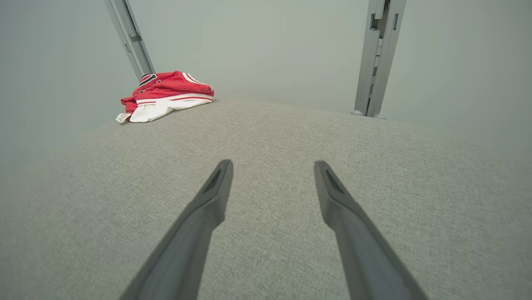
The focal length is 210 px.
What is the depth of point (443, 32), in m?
0.45
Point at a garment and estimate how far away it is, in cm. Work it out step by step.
Position in the image: (168, 92)
Endpoints: (123, 105), (199, 81)
Span in the image = √((199 - 123)² + (105 - 81)²) = 80 px
Real span ≈ 18.0 cm
Depth = focal length × real span / span in the image = 210 × 18.0 / 80 = 47.2 cm
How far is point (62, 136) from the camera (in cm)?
81.6
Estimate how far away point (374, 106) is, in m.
0.62
